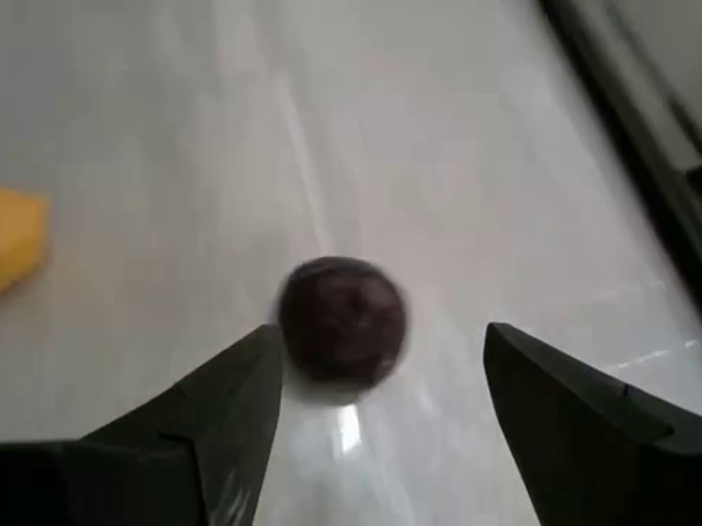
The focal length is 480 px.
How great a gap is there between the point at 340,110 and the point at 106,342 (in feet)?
0.645

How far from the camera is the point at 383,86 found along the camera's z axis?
0.328 metres

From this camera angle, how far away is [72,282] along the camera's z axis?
23.7cm

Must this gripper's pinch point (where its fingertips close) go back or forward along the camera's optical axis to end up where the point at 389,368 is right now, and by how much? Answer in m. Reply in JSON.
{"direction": "forward", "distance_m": 0.106}

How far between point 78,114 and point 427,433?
266 millimetres

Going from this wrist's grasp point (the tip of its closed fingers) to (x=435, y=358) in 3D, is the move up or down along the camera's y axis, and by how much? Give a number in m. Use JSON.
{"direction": "down", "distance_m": 0.032}

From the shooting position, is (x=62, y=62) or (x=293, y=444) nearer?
(x=293, y=444)

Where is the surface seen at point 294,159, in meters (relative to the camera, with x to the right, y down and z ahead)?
(-0.034, -0.063, 0.291)

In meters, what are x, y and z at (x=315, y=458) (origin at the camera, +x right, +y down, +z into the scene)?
(-0.017, 0.092, 0.225)

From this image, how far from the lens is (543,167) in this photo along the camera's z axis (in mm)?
324

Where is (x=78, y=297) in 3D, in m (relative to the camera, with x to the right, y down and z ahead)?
(-0.136, 0.017, 0.235)

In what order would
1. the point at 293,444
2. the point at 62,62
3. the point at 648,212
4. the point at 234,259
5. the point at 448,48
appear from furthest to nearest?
the point at 448,48
the point at 648,212
the point at 62,62
the point at 234,259
the point at 293,444

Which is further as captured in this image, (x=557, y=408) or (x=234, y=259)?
(x=234, y=259)

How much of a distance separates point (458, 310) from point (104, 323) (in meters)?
0.185

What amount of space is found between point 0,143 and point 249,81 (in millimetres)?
147

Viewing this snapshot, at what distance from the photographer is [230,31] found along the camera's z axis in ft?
1.062

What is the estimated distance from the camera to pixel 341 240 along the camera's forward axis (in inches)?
10.80

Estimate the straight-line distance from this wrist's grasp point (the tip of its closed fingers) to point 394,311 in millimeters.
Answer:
101

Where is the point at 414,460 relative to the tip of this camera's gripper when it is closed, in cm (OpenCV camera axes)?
(2.2, 7.7, 12.3)

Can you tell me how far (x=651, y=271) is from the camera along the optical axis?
0.305 meters

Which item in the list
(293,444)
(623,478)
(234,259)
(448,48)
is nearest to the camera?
(623,478)

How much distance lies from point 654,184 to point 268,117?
0.261 m

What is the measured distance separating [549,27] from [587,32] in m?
0.029

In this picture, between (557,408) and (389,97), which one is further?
(389,97)

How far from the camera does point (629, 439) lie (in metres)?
0.061

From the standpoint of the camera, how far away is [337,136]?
30.4cm

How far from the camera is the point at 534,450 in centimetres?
8.5
